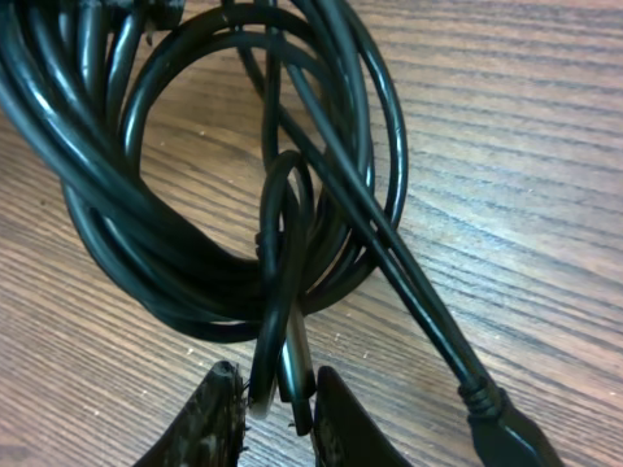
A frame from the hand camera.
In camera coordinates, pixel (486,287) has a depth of 16 centimeters.
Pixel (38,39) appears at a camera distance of 7 centimeters.
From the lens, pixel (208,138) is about 18 centimeters away.
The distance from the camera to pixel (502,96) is 17 centimeters.
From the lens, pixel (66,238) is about 19 centimeters away.
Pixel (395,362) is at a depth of 16 centimeters.
